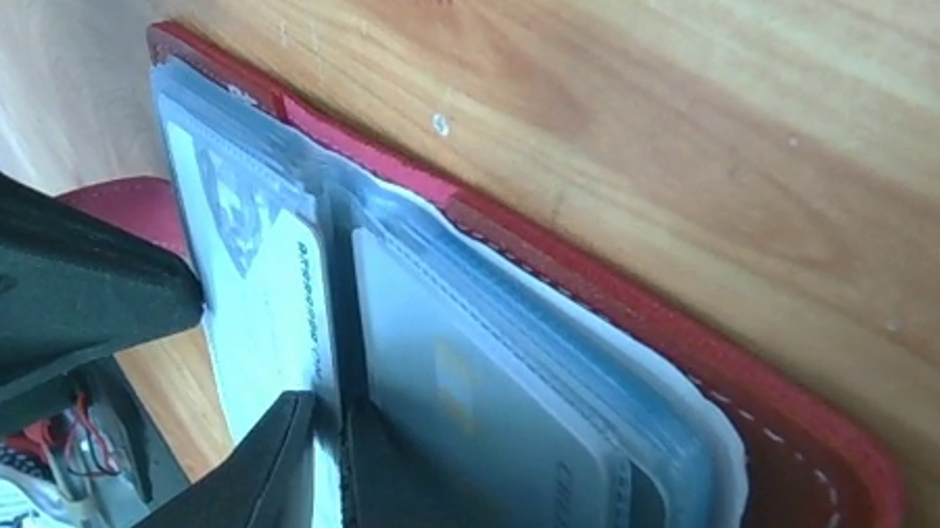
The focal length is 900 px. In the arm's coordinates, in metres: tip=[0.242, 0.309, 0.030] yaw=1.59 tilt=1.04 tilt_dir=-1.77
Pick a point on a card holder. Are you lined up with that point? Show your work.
Card holder: pixel (826, 483)
Going straight down, the gripper lands at: (323, 413)
Error right in the picture ≈ 0.071 m
Error up in the picture ≈ 0.050 m (as if seen from straight overhead; perspective puts the point's pixel below the landing spot)
Picture right, in the arm's axes = (cos(yaw), sin(yaw)) = (cos(1.59), sin(1.59)) = (-0.019, 1.000)
Picture up, in the arm's axes = (-sin(yaw), cos(yaw)) = (-1.000, -0.019)
Move = error right × picture right + error up × picture up = 0.071 × (-0.019, 1.000) + 0.050 × (-1.000, -0.019) = (-0.051, 0.070) m
New position = tip + move = (0.242, 0.309) + (-0.051, 0.070) = (0.191, 0.379) m
Distance to move = √((-0.051)² + 0.070²) = 0.087 m
Lined up (within 0.02 m)? 0.087 ≥ 0.02, so no
